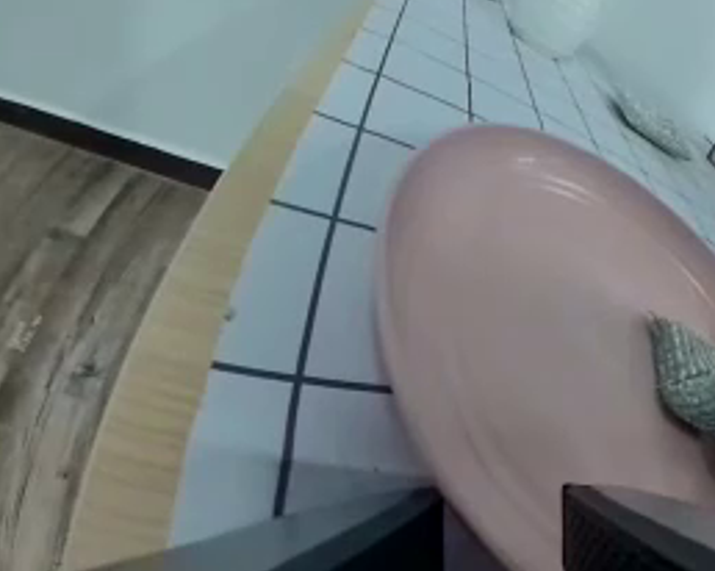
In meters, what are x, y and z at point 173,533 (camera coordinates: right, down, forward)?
(-0.046, 0.056, 0.093)

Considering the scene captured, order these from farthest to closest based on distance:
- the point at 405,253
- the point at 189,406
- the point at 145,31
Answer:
the point at 145,31, the point at 405,253, the point at 189,406

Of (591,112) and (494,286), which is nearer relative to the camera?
(494,286)

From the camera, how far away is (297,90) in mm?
213

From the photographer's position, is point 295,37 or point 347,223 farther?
point 295,37

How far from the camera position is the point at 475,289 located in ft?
0.514

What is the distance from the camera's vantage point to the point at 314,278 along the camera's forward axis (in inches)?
5.81

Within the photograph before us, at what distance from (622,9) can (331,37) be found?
2.277 ft

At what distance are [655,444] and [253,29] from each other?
0.939m

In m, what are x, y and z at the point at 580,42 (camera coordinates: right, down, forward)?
(0.254, -0.308, 0.420)

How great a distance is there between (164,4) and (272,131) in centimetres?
85.9

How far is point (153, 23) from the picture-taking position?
817 millimetres

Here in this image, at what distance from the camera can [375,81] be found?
0.243 meters

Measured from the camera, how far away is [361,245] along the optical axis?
16.2 cm

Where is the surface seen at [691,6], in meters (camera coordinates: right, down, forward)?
(0.590, -0.557, 0.535)

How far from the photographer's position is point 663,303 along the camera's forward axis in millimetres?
194

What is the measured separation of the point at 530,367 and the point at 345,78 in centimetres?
18.9

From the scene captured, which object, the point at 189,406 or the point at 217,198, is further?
the point at 217,198

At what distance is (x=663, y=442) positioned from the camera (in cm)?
13.7

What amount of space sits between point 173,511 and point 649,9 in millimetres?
944

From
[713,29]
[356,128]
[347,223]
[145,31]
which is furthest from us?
[145,31]

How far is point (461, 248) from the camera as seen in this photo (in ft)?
0.537

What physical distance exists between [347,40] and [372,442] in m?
0.255
